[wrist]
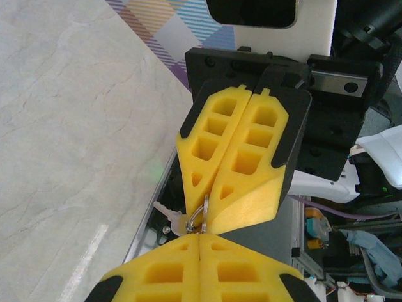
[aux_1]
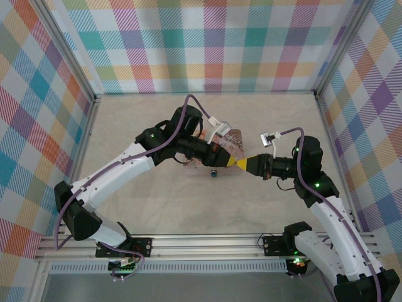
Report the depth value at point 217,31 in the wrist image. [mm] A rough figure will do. 582
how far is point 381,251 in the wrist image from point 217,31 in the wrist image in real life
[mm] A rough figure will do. 1769
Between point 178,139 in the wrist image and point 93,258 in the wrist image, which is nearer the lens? point 178,139 in the wrist image
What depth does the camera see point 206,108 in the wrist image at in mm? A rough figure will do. 122
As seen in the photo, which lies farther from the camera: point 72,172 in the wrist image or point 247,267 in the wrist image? point 72,172 in the wrist image
